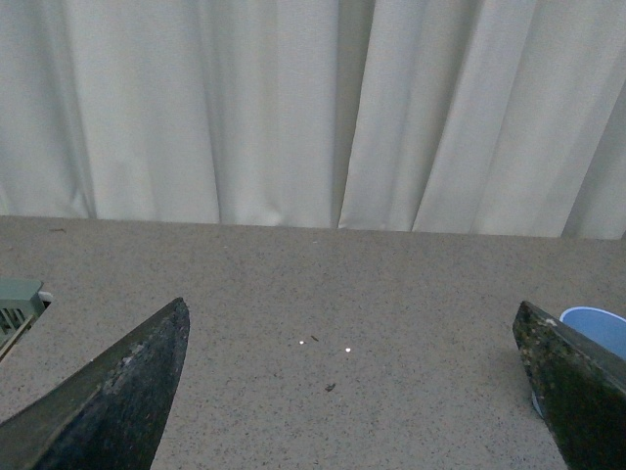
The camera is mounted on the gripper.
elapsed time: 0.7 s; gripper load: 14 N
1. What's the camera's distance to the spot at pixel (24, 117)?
56.1 centimeters.
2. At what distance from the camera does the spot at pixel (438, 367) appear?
Looks like 43.0 centimeters.
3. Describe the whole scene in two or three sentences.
A mostly empty grey-brown surface with a few small specks on it stretches back to a pale, pleated curtain. Two dark gripper fingers reach in from the lower corners. A blue, round-rimmed object is partly hidden behind the right finger, and a grey-green object with slats is cut off at the left edge.
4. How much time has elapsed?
The elapsed time is 0.7 s.
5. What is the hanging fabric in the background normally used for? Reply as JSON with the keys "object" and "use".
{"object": "curtain", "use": "covering a window or screening off an area"}
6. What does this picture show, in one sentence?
It shows a speckled grey-brown surface in front of a pale curtain, with dark gripper fingers at the bottom corners and objects partly in view at the left and right edges.
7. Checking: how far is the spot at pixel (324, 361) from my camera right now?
About 42.9 centimeters from the camera.
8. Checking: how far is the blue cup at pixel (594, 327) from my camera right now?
Roughly 37.2 centimeters.
